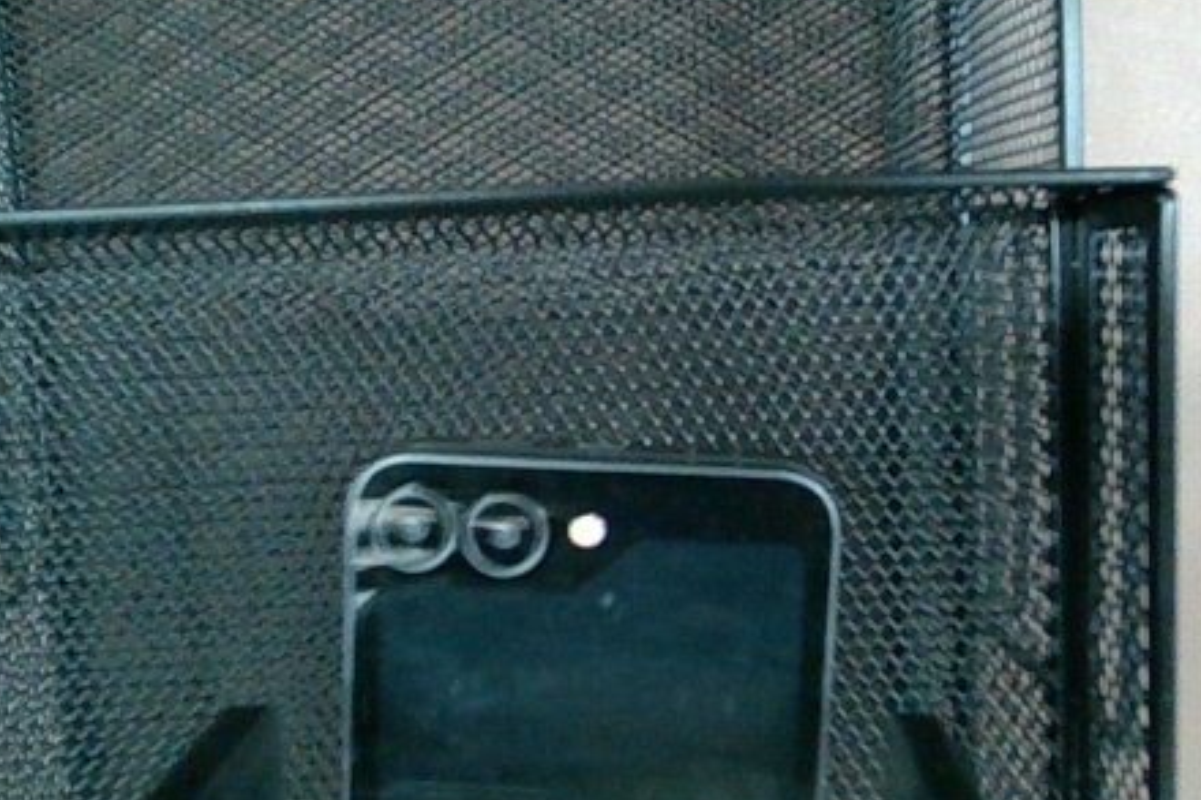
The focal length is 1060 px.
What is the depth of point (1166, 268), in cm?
14.2
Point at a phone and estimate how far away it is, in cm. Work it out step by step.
Location: (590, 637)
Endpoints: (347, 715), (822, 735)
Span in pixels = √((822 - 347)² + (735 - 715)²) = 475 px
Actual span ≈ 7.2 cm
Distance from the camera = focal length · actual span / span in pixels = 1060 · 7.2 / 475 = 16.1 cm
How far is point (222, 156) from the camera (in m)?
0.282
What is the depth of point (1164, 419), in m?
0.147
